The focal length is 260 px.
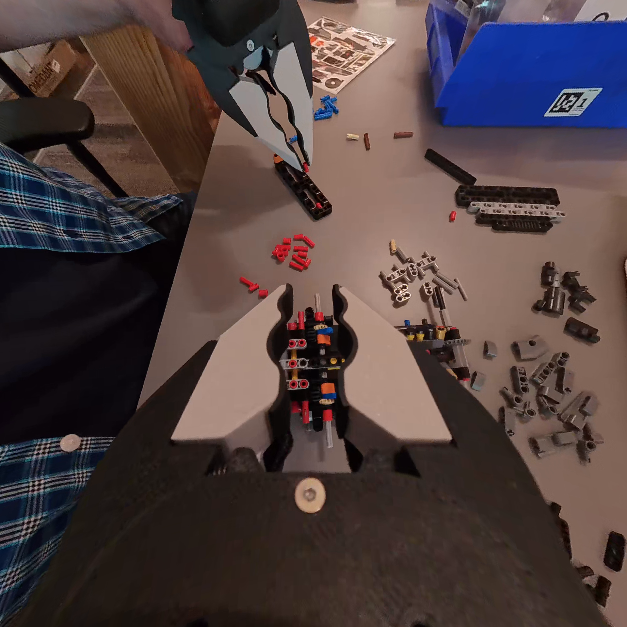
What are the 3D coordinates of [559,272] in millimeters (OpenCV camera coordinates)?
(242, -40, 259)

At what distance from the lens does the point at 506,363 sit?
9.17 inches

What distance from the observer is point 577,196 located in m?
0.295

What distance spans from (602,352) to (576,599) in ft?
0.940

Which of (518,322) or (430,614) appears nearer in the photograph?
(430,614)

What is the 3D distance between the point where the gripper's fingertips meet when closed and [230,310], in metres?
0.141

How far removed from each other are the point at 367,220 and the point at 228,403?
275 mm

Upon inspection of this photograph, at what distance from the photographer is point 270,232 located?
298 millimetres

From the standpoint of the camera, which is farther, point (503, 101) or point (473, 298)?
point (503, 101)

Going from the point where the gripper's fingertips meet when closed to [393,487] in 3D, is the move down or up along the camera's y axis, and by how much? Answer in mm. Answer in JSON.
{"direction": "down", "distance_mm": 48}

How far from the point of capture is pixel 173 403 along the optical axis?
0.232 feet

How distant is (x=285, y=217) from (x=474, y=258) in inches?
8.25

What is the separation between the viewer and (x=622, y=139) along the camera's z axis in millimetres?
322

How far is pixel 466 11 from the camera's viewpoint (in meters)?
0.314

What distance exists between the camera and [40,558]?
0.601 ft

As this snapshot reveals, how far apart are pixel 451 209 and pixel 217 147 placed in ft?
1.015

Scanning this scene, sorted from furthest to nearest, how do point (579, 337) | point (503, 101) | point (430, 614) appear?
point (503, 101) → point (579, 337) → point (430, 614)

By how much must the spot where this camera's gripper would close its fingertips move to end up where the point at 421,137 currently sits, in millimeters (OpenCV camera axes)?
(140, -214, 189)

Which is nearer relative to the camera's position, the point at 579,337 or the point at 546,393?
the point at 546,393

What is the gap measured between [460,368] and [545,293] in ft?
0.423

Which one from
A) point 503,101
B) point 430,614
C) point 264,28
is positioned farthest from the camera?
point 503,101

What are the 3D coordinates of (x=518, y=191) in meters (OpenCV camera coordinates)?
(0.226, -0.135, 0.291)

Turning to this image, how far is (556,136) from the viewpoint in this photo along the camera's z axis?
330 mm

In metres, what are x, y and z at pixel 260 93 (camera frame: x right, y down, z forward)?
(-0.045, -0.190, 0.226)

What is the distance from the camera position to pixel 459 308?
0.833 ft

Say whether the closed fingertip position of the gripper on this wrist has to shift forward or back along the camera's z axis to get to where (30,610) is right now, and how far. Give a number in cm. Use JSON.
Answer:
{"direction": "back", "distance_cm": 11.3}

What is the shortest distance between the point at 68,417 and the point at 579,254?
0.484m
